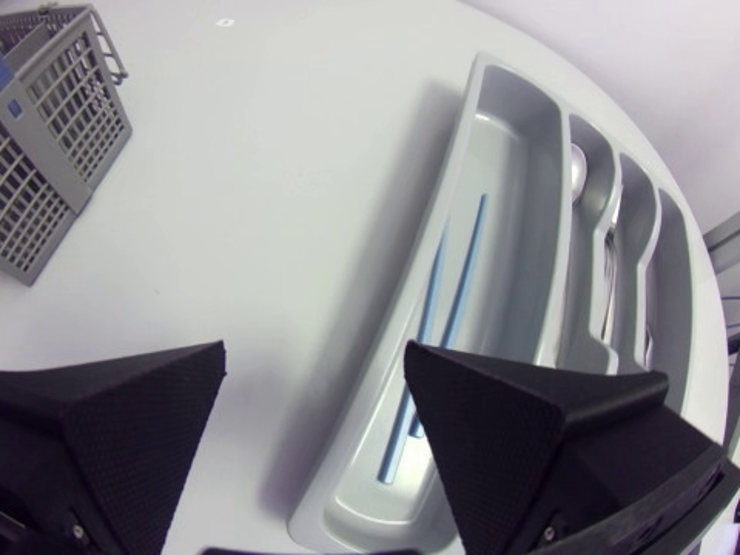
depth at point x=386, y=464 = 17.5 cm
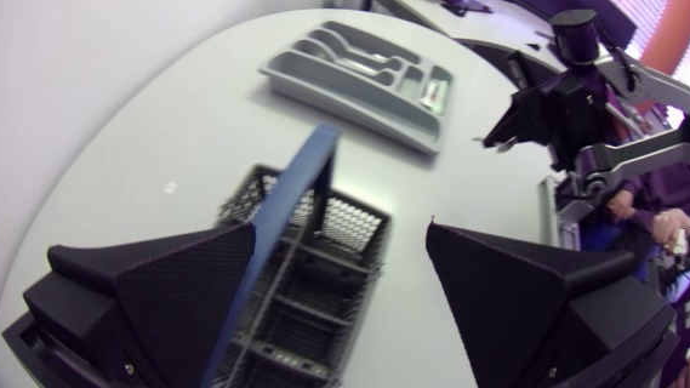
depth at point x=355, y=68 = 53.2 cm
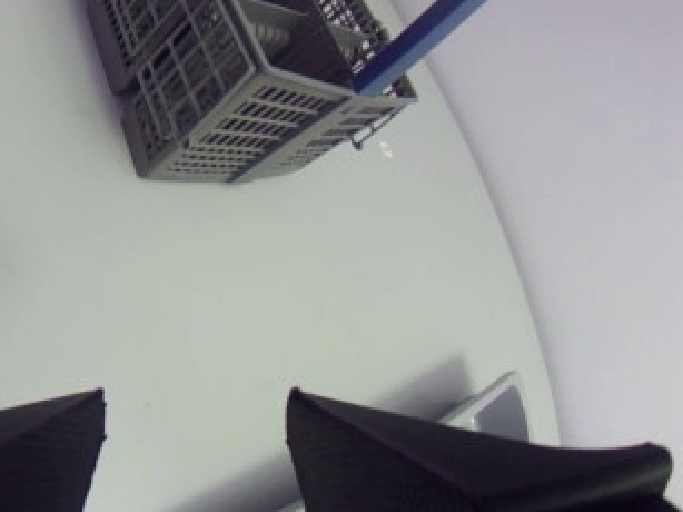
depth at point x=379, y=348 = 39.5 cm
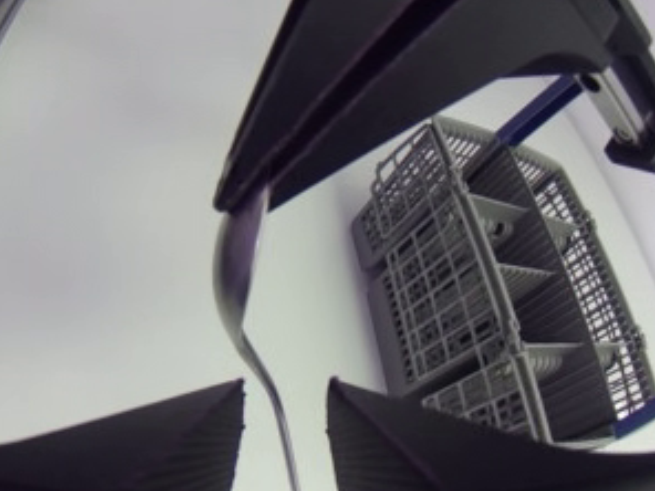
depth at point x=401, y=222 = 32.4 cm
